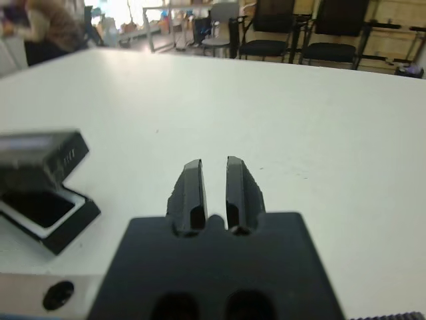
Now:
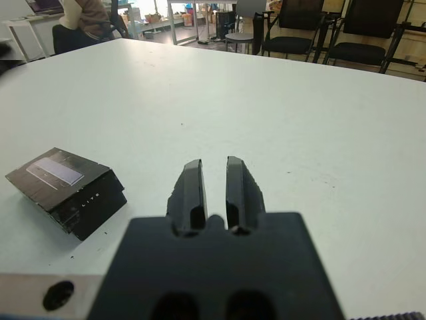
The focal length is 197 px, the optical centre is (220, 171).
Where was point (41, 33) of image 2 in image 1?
[13, 49]
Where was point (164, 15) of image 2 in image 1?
[139, 23]
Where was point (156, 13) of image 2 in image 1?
[131, 22]
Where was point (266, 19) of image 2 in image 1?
[241, 23]
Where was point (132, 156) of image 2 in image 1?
[109, 165]
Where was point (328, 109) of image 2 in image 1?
[302, 106]
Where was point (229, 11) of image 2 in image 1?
[204, 17]
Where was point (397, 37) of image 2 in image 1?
[365, 35]
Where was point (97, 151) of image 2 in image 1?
hidden
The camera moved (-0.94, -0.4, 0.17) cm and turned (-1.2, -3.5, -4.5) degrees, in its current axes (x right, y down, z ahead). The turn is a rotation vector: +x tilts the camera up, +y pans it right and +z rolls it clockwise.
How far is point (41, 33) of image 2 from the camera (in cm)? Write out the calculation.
Match in image 1: (13, 49)
Lens distortion: too large to triangulate
Depth by eye ~ 219.2 cm
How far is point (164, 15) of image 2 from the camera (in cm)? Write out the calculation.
Match in image 1: (139, 23)
Lens distortion: small
Corrected for the turn = (139, 23) rotated by (1.2, 3.5, 4.5) degrees = (163, 14)
Disparity in x = 163 - 164 = -1 px, too small to triangulate
Depth by eye ~ 343.5 cm
